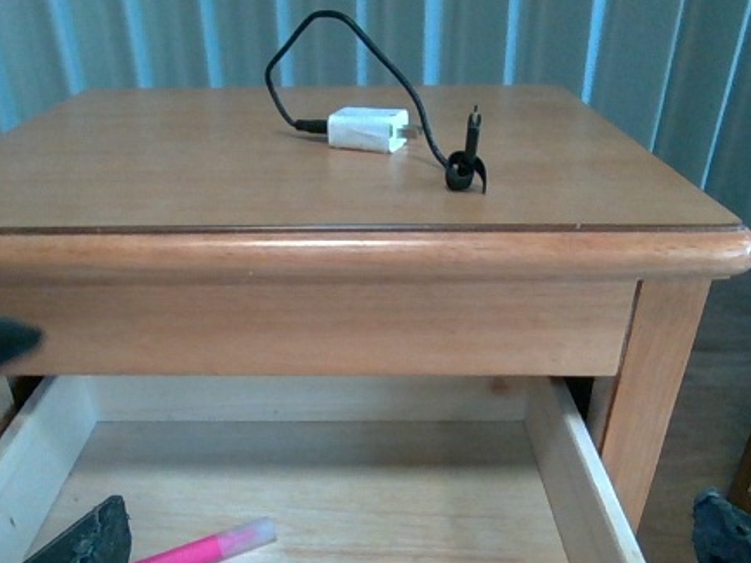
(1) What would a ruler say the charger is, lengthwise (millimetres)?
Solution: 54 mm
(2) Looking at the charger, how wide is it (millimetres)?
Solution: 30 mm
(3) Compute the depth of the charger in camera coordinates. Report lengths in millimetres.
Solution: 461 mm
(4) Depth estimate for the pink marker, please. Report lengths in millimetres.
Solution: 416 mm
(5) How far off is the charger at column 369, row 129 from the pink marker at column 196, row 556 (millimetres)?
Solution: 297 mm
